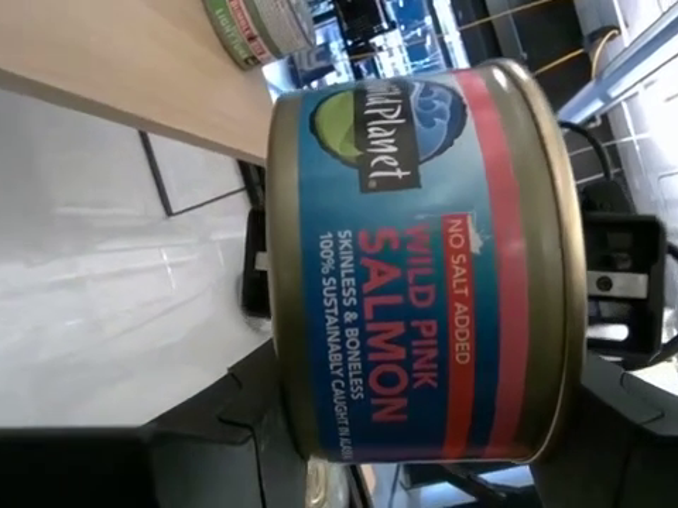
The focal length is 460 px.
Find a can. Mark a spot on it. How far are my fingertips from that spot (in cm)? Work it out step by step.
Where the fingertips would meet: at (408, 338), depth ~ 11.0 cm
Can: at (428, 294), depth ~ 6.9 cm
Ahead = object depth - fingertip depth = 6.9 - 11.0 = -4.1 cm
Right of the fingertips ~ -0.1 cm
Down from the fingertips ~ -1.4 cm
Straight-line distance = sqrt(ahead**2 + right**2 + down**2) = sqrt((-4.1)**2 + (-0.1)**2 + (-1.4)**2) = 4.3 cm
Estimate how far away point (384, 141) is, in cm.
7.6
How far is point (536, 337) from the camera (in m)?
0.069
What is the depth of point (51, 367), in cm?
30.6
